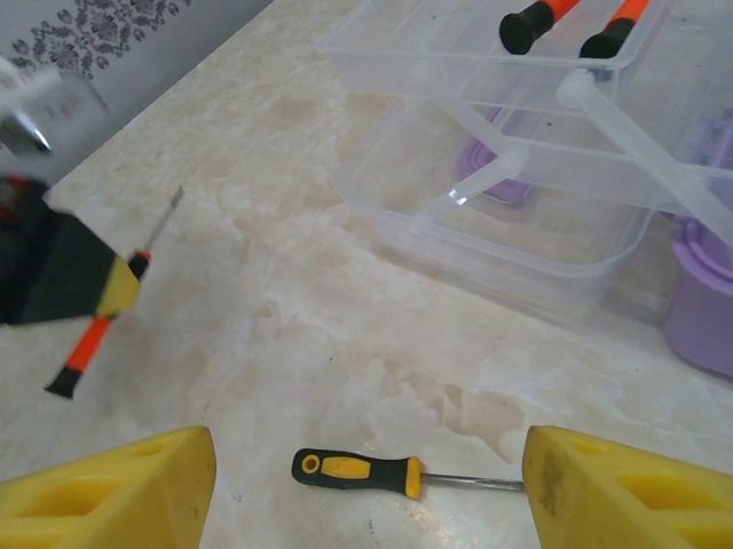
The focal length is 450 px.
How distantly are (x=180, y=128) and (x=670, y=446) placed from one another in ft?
1.600

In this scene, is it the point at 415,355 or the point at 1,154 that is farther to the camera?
the point at 1,154

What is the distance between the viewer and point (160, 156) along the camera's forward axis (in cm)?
45.0

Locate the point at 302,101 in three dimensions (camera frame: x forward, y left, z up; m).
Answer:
(0.425, 0.060, 0.169)

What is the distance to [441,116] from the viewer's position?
34.6cm

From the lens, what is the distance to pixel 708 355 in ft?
0.590

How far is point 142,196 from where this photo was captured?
418 millimetres

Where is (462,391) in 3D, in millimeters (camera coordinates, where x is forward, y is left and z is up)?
(220, -47, -55)

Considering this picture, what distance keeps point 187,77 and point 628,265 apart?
53.0 cm

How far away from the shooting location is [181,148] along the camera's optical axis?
0.446 m

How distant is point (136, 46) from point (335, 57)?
51.0cm

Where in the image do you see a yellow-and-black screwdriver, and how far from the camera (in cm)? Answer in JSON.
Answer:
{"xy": [355, 470], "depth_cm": 20.0}

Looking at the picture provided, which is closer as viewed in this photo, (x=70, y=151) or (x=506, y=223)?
(x=506, y=223)

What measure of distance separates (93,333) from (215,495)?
0.119m

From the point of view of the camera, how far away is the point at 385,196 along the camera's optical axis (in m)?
0.315

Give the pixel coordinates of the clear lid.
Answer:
(504, 183)

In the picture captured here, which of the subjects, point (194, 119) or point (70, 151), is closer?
point (194, 119)

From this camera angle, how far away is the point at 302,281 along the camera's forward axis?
11.57 inches

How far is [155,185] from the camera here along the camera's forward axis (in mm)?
421
